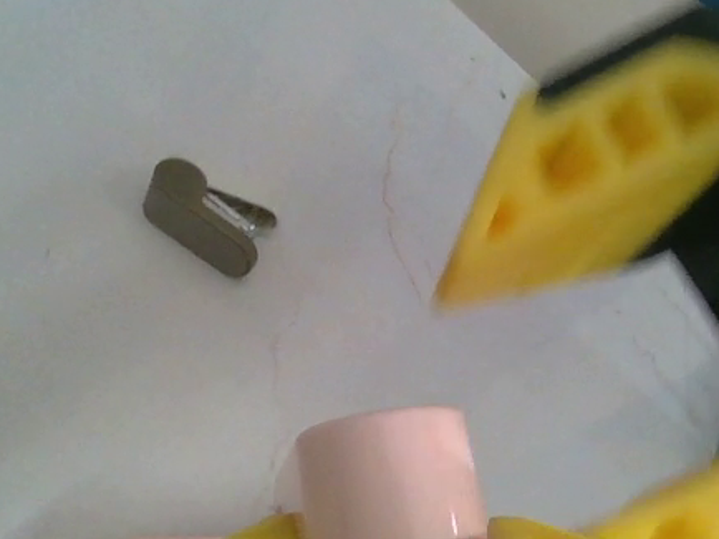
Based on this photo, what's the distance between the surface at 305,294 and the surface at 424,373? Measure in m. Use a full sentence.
A straight line from the surface at 305,294 to the surface at 424,373 would be 0.079 m long.
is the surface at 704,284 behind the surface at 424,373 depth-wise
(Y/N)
N
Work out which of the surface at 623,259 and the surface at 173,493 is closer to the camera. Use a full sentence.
Of the surface at 623,259 and the surface at 173,493, nearest the camera position is the surface at 623,259.
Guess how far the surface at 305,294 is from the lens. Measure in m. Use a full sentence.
The distance between the camera and the surface at 305,294 comes out to 0.356 m.
